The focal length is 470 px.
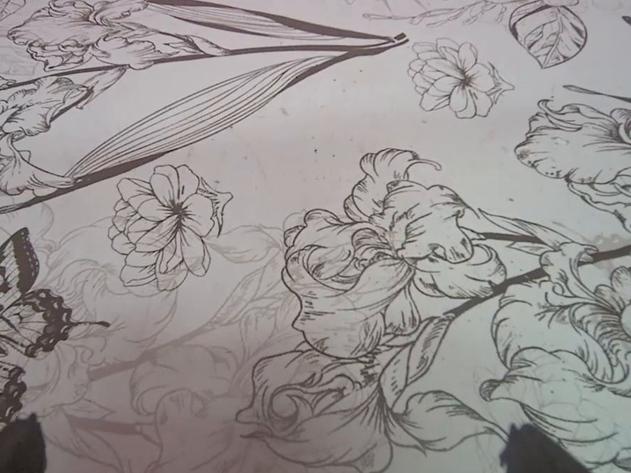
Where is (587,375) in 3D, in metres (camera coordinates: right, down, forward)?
(0.096, 0.045, 0.186)

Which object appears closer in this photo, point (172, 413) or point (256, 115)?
point (172, 413)

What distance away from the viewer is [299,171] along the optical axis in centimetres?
22.9

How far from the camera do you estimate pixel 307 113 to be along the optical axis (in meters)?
0.251

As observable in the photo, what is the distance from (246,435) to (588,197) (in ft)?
0.589

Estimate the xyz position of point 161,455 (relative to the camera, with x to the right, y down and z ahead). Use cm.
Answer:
(-5.2, 6.7, 16.2)

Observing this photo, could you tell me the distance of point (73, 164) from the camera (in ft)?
0.734

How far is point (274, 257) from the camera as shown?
0.666 ft

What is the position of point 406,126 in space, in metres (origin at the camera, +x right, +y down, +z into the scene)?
(0.046, -0.055, 0.249)

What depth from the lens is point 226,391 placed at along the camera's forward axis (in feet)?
0.569

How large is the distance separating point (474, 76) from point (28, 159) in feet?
0.801

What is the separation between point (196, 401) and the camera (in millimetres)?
171

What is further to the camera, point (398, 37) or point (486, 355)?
point (398, 37)

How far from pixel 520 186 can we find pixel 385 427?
0.125 meters

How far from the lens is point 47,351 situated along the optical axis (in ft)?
0.577

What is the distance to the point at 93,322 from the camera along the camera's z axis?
183 mm

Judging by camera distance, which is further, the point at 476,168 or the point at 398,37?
the point at 398,37

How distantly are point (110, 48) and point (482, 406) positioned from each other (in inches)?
10.36

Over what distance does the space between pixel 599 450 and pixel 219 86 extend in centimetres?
22.3

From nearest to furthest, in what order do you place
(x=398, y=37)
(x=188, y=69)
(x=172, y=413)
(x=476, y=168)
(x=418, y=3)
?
1. (x=172, y=413)
2. (x=476, y=168)
3. (x=188, y=69)
4. (x=398, y=37)
5. (x=418, y=3)

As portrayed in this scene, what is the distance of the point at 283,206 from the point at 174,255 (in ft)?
0.173

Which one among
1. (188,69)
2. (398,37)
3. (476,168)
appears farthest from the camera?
(398,37)

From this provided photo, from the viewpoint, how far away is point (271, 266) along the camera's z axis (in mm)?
201
